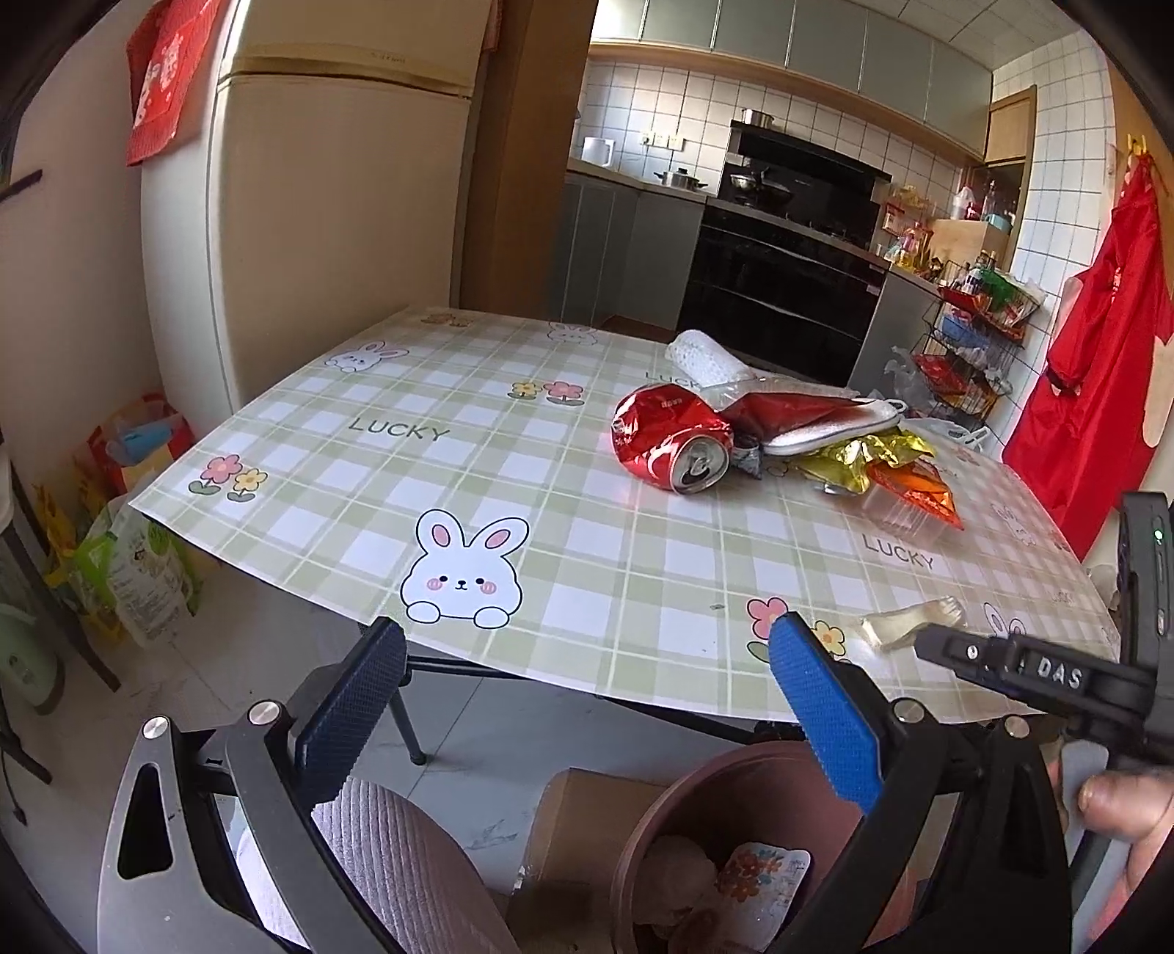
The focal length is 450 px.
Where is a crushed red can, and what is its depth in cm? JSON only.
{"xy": [672, 446], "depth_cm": 33.0}
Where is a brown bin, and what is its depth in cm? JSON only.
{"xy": [705, 823], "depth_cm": 36.9}
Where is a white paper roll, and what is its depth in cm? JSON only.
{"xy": [701, 357], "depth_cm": 52.6}
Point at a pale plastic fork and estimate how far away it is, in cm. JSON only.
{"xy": [914, 621], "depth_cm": 25.4}
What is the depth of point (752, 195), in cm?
175.5
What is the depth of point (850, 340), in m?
1.82
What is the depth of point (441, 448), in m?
0.36
